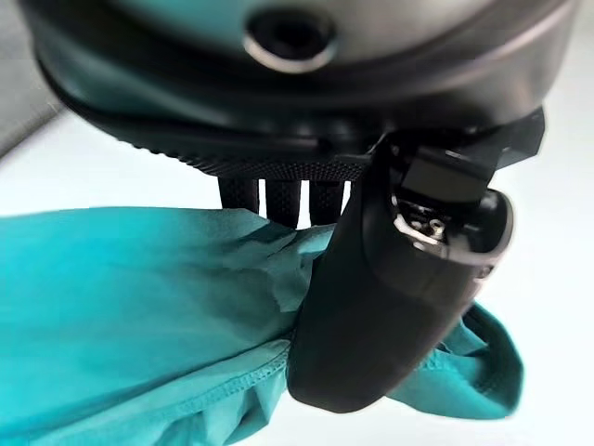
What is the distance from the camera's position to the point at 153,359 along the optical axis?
0.320 ft

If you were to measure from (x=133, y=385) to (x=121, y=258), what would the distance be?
0.05 meters

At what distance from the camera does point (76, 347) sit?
97 mm

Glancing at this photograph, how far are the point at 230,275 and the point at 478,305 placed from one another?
0.316 feet

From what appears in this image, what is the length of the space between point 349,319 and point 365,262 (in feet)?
0.06

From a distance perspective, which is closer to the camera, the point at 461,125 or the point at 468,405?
the point at 461,125

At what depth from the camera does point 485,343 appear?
0.330 ft

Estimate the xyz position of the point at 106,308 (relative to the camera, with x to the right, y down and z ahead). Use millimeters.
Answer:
(-76, 28, 105)

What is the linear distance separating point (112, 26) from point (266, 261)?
8.2cm

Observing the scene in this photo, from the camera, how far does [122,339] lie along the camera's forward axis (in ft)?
0.33

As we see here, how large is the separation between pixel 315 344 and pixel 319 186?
2.42 inches

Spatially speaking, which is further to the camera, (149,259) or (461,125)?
(149,259)

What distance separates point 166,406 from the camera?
0.09 m

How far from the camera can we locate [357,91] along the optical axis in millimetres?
49

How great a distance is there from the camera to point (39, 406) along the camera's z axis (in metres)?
0.09

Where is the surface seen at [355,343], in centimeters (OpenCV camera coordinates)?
(1.1, 2.7, 7.1)

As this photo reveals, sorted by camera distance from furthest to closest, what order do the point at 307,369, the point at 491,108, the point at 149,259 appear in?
the point at 149,259
the point at 307,369
the point at 491,108

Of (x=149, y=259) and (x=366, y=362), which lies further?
(x=149, y=259)

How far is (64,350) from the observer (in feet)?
0.32

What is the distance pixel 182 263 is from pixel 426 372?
0.10 m

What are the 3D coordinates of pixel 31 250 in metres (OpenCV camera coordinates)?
(-0.108, 0.006, 0.108)

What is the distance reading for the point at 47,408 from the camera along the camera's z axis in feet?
0.29

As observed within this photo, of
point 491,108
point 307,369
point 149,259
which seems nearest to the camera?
point 491,108
